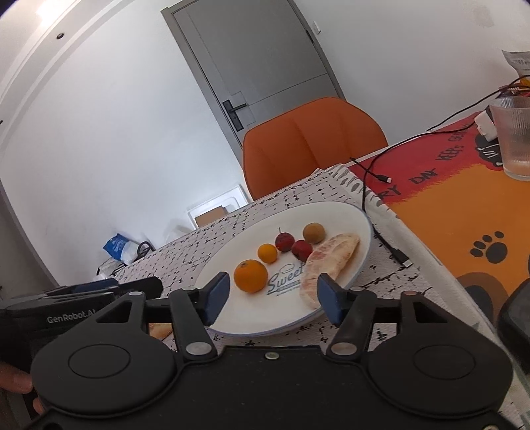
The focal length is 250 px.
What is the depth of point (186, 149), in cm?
166.7
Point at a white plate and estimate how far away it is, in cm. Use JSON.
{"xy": [351, 218], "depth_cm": 25.6}
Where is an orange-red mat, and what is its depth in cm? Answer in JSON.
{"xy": [464, 204], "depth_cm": 22.8}
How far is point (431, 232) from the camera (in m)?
0.226
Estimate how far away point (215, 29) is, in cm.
132.1
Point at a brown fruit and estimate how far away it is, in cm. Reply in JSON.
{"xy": [313, 232], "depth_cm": 28.6}
